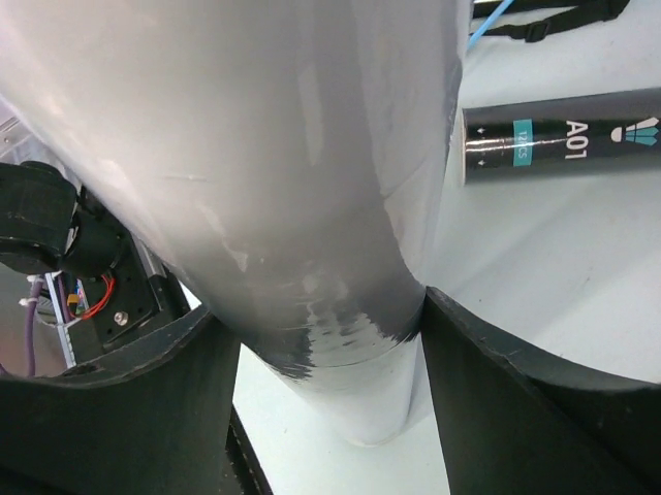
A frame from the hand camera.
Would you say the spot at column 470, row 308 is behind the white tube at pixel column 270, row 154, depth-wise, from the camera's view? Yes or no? yes
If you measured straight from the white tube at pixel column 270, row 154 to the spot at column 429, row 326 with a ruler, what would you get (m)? Looks like 0.095 meters.
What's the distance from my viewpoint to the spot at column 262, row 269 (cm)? 7.4 centimeters from the camera.
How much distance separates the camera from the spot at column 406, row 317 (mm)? Its depth is about 124 millimeters.
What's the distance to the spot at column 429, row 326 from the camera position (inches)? Maybe 5.2 inches.
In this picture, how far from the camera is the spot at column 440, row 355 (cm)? Estimated at 11.7 centimeters.
